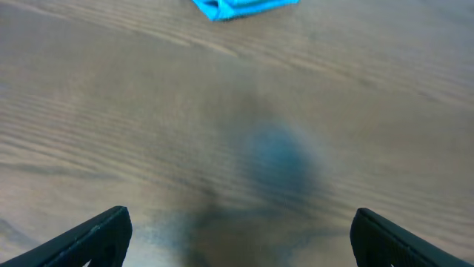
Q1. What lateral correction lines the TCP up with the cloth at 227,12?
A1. Probably 1.5 cm to the left.

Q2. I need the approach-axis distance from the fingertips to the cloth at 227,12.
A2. I'd say 28.3 cm.

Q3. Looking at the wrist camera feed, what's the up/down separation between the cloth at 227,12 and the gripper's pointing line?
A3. Nudge it 7.7 cm up.

